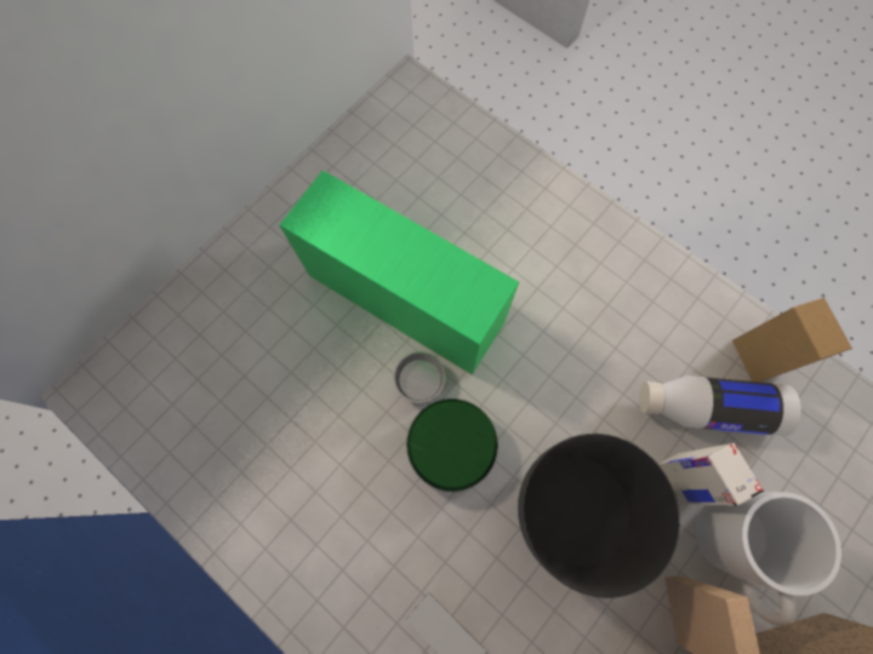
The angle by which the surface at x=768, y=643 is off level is 90 degrees.
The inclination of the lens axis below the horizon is 73 degrees.
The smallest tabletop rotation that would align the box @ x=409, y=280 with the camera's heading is 56 degrees.
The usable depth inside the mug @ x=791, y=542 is 9 cm.
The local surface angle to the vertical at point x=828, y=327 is 90 degrees.
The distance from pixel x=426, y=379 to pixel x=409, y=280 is 13 cm.
